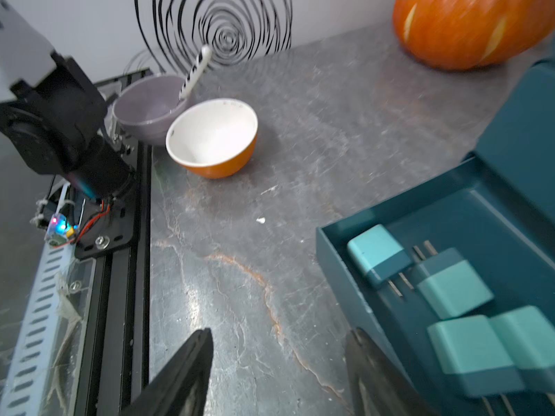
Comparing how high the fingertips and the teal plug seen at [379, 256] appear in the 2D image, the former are lower.
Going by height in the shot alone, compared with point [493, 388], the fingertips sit higher.
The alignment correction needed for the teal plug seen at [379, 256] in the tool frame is 91mm to the right and 45mm down.
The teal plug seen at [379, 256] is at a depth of 213mm.
